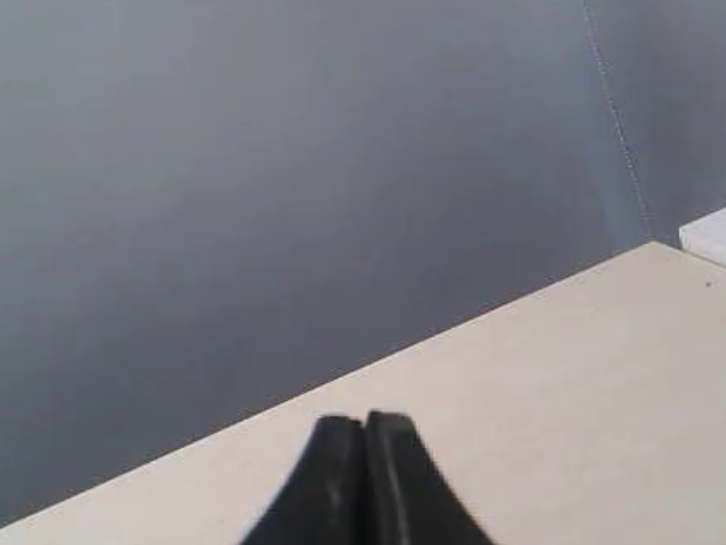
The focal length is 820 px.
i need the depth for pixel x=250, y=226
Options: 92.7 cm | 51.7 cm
92.7 cm
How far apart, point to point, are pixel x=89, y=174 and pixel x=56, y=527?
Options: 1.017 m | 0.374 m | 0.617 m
0.374 m
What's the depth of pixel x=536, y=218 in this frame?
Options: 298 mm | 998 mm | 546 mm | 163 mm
998 mm
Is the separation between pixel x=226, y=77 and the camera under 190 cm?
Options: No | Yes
Yes
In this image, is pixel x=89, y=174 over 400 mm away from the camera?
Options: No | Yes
Yes
